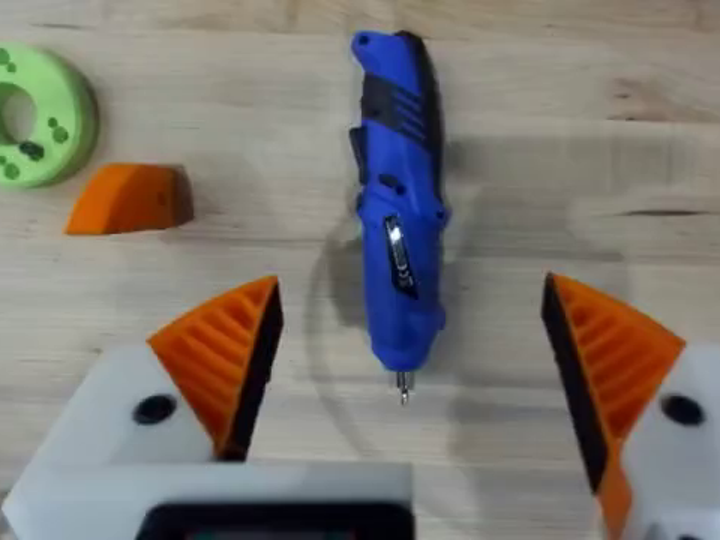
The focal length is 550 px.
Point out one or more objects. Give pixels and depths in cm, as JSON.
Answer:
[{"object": "blue screwdriver", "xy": [398, 195], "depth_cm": 31.6}]

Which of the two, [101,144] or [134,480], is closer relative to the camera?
[134,480]

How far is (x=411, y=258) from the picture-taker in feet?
1.043

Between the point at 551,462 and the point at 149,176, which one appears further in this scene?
the point at 551,462

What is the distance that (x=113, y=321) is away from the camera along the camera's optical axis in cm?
38.4

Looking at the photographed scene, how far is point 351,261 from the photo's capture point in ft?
1.194

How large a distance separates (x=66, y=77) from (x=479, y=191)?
265mm

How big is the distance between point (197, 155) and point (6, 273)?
0.501 ft

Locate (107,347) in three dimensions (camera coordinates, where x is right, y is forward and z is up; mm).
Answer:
(-170, 388, -52)

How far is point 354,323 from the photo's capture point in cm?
36.9

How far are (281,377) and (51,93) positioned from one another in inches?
8.92

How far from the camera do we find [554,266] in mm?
351

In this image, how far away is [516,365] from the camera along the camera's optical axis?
0.362 metres

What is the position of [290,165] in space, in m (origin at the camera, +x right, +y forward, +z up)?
(-0.045, 0.360, 0.068)

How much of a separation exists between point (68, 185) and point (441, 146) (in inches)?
9.66

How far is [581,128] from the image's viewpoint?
13.37 inches

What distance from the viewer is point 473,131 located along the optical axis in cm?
34.6

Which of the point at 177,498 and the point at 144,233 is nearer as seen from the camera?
the point at 177,498
